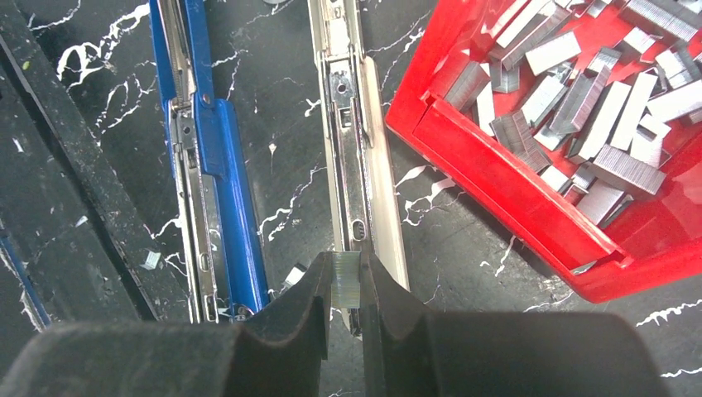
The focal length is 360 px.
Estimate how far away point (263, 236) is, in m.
0.209
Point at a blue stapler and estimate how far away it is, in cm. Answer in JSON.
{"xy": [228, 289], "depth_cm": 18.7}
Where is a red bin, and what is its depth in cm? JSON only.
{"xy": [644, 252], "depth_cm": 12.8}
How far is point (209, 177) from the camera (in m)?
0.190
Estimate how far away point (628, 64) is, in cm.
16.9
